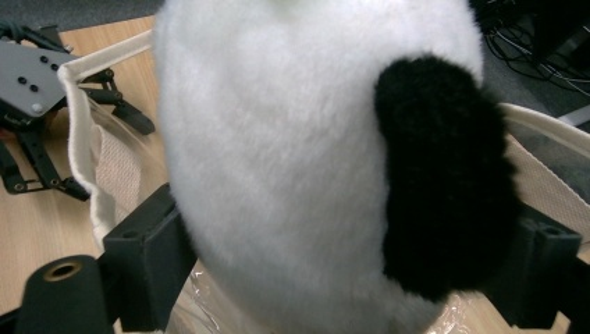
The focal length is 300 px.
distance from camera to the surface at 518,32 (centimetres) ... 163.1
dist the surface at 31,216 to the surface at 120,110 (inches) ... 5.0
